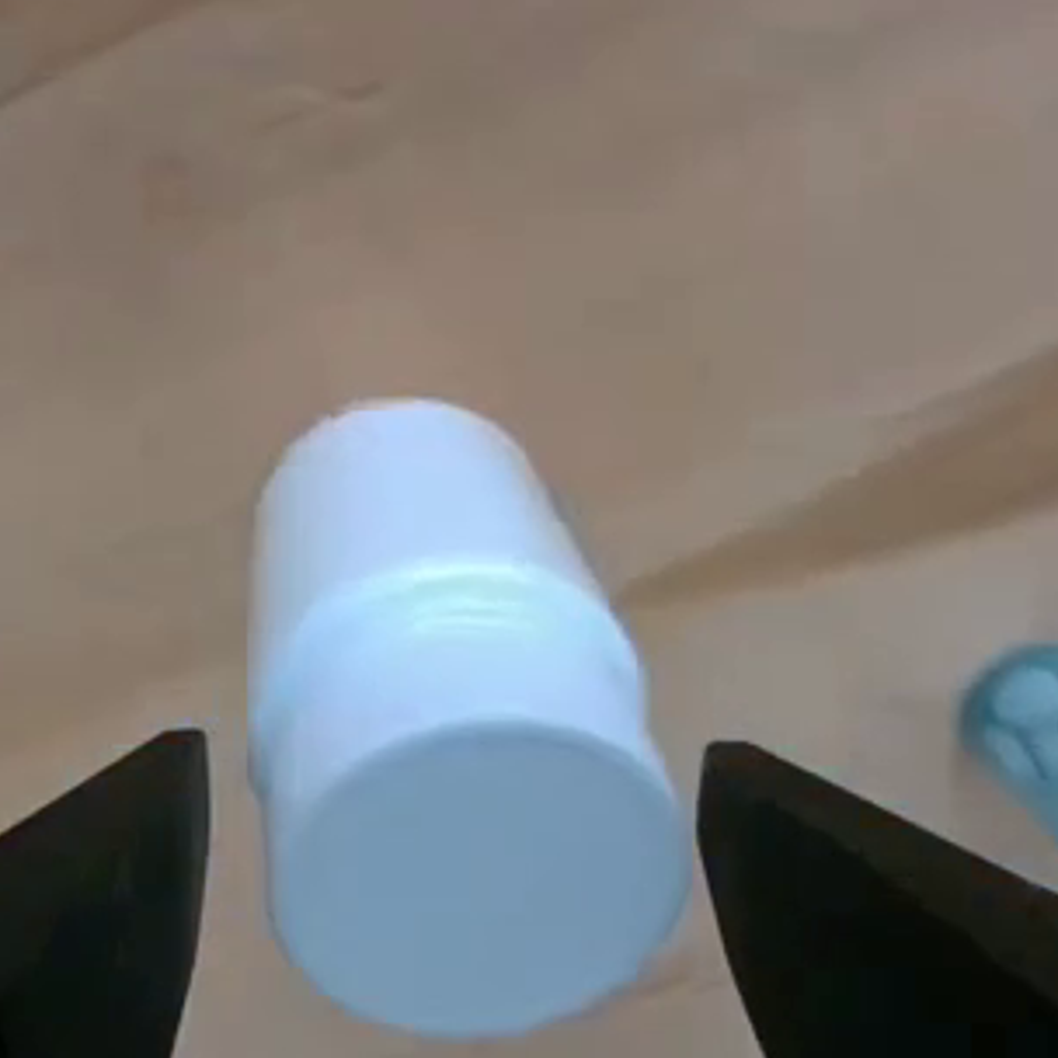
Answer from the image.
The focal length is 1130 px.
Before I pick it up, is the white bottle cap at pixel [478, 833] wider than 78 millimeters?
No

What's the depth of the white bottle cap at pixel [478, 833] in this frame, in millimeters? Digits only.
96

